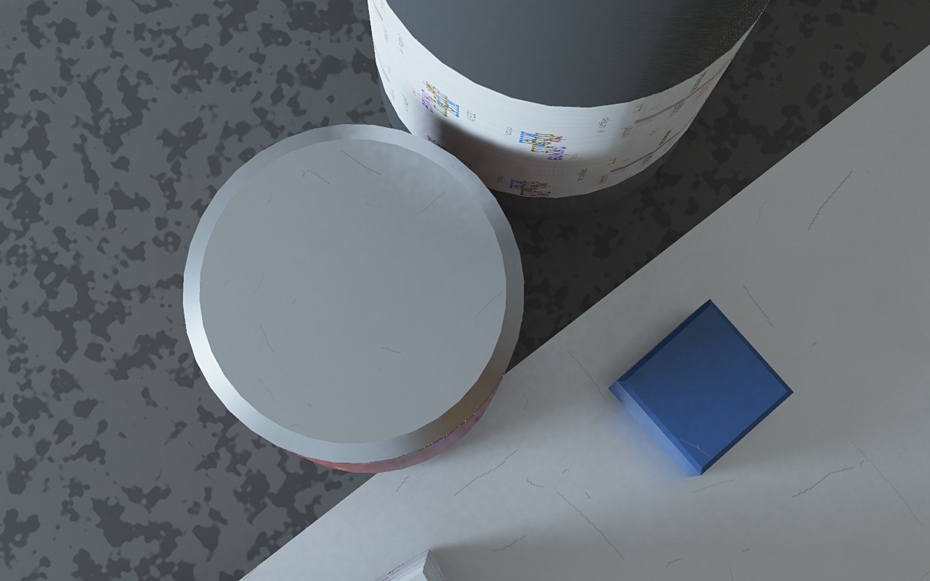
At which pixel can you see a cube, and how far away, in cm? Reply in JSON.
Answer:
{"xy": [700, 390], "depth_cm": 52.2}

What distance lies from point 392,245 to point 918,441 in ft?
0.59

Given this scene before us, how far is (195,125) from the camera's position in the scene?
56.1 cm

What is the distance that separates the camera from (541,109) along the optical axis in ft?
1.34

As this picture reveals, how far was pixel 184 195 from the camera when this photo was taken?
55.8 cm

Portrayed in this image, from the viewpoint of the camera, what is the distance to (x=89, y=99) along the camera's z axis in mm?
561

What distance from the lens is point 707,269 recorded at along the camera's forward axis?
558mm

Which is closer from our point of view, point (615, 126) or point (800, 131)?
point (615, 126)

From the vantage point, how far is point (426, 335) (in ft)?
1.46

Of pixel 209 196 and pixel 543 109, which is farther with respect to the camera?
pixel 209 196

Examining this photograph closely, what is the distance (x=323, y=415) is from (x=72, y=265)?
140 mm

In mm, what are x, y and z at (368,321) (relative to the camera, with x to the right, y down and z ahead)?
(-21, 7, 445)

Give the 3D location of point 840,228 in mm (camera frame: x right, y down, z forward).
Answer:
(101, -17, 559)

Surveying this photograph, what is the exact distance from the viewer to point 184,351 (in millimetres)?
554

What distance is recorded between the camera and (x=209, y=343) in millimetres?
444

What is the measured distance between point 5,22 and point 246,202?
149 mm

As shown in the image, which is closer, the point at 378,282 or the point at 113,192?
the point at 378,282

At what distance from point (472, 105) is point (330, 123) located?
0.14 m
